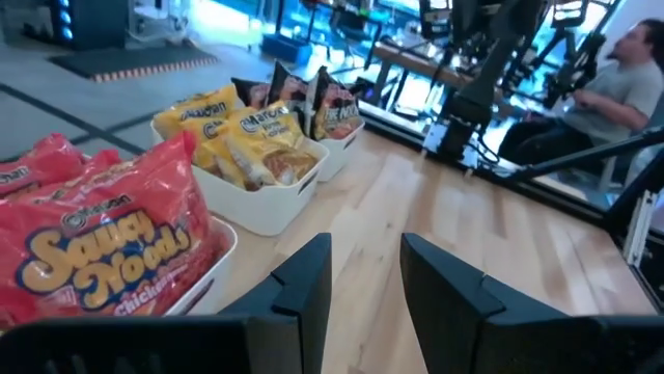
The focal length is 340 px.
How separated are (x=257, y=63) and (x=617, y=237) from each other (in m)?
3.654

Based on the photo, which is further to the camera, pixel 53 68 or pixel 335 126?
pixel 53 68

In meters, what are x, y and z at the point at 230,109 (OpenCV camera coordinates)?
(-0.141, -0.110, 0.455)

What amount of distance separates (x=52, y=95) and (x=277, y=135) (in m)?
2.400

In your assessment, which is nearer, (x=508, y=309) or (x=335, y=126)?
(x=508, y=309)

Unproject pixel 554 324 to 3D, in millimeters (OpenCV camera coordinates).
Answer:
(28, 17, 42)

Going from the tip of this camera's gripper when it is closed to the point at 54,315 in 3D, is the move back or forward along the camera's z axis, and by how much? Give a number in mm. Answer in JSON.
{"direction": "forward", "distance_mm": 60}

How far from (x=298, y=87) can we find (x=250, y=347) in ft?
1.739

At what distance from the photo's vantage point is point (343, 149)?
54.2 centimetres

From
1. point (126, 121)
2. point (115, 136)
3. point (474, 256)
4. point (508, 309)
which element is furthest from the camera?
point (126, 121)

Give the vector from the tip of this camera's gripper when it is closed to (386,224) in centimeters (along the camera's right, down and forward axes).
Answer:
(6.6, 3.2, 38.9)

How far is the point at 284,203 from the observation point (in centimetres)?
38.5

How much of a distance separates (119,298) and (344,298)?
0.226 metres

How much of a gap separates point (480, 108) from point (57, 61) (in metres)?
3.021

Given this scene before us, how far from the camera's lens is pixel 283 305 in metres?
0.062

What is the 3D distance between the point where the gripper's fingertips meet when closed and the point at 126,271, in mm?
158

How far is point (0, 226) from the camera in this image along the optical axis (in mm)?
160

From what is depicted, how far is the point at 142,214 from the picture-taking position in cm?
20.6

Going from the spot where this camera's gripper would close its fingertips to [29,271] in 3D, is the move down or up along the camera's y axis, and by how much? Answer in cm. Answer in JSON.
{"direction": "down", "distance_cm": 2.0}

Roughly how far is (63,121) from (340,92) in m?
2.039

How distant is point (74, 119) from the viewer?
6.204 feet

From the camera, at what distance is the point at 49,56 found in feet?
8.092

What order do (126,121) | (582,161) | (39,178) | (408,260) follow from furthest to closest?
1. (126,121)
2. (582,161)
3. (39,178)
4. (408,260)

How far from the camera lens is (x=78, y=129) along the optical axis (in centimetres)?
182.6

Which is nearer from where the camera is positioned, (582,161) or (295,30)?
(582,161)

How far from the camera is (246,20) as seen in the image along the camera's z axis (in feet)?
13.627

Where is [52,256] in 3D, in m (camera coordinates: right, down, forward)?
(-0.144, 0.033, 0.169)
